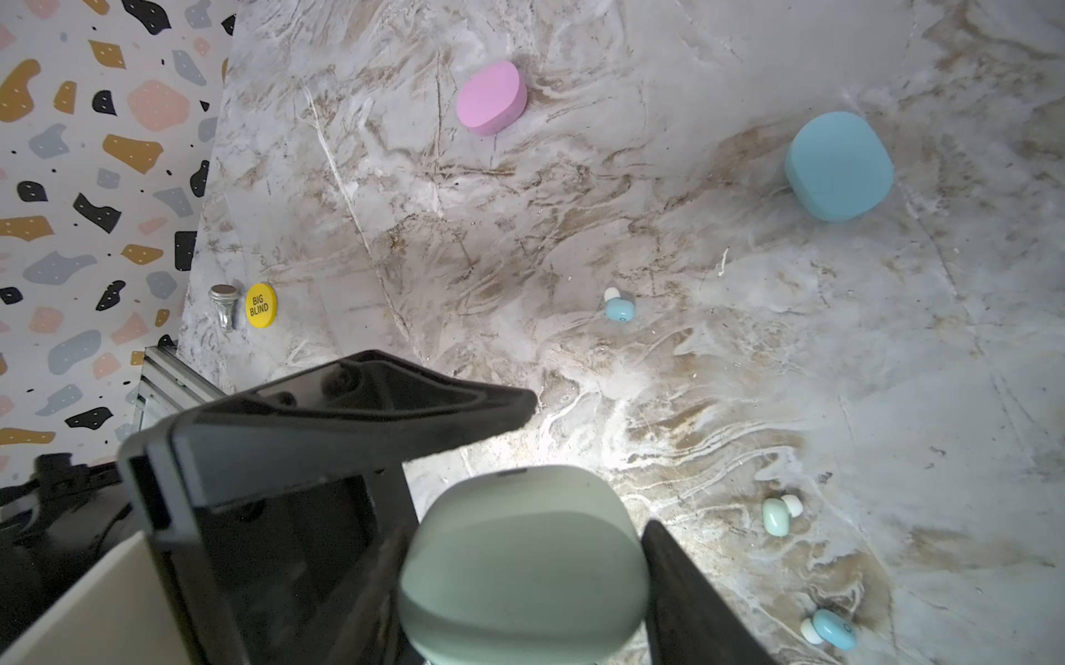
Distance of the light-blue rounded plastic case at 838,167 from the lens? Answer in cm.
About 21.6 cm from the camera.

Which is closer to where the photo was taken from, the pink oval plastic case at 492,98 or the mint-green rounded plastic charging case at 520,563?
I'd say the mint-green rounded plastic charging case.

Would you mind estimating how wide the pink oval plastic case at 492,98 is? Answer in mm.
60 mm

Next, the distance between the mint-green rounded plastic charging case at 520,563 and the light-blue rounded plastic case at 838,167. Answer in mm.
It's about 266 mm.

